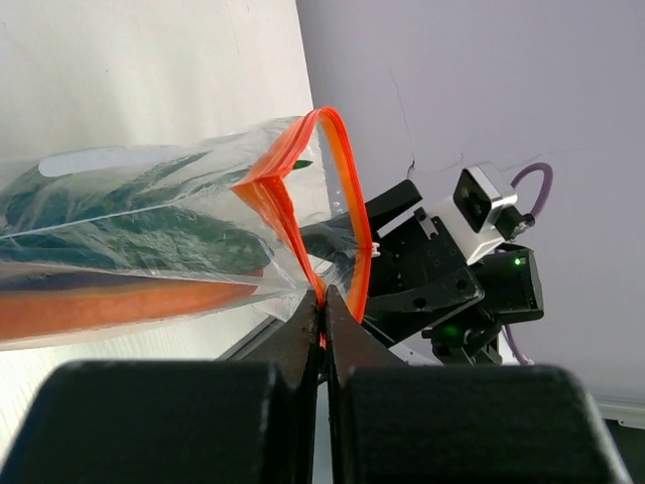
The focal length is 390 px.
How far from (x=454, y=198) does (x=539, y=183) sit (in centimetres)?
44.1

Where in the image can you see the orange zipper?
[343,171]

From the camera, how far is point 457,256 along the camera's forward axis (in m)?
0.301

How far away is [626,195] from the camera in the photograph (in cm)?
62.7

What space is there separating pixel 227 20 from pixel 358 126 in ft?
1.096

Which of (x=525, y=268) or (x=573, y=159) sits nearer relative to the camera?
(x=525, y=268)

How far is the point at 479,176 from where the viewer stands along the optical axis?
29.5 centimetres

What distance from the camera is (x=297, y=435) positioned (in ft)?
0.190

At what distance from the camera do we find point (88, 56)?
33.7 centimetres

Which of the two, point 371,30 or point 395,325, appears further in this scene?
point 371,30

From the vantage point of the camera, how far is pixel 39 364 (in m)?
0.290

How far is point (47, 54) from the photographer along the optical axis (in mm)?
307

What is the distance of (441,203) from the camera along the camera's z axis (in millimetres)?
332

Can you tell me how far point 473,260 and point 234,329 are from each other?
1.018 ft

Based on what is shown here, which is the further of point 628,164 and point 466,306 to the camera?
point 628,164

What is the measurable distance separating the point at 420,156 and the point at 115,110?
1.771 ft

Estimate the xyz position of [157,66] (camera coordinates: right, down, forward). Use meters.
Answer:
(-0.168, -0.178, 0.405)

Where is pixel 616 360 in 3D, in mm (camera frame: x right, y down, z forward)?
(529, 217, 692)
